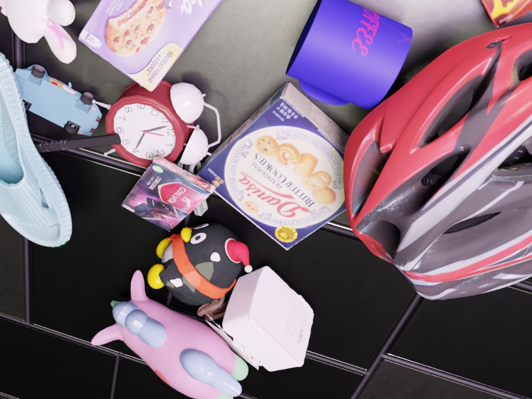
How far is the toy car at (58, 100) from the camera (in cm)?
64.4
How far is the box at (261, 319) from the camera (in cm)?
73.5
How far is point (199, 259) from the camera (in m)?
0.639
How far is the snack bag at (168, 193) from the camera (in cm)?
65.5
